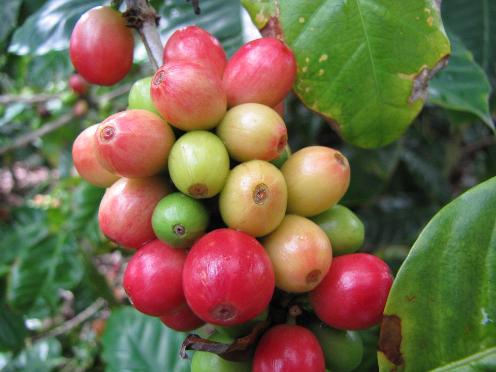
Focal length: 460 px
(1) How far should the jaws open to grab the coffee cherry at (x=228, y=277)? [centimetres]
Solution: 1.4 cm
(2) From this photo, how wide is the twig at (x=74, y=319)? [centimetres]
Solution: 0.5 cm
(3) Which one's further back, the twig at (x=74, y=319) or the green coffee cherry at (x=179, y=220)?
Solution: the twig
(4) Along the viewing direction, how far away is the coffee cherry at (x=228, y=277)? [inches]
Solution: 2.9 in
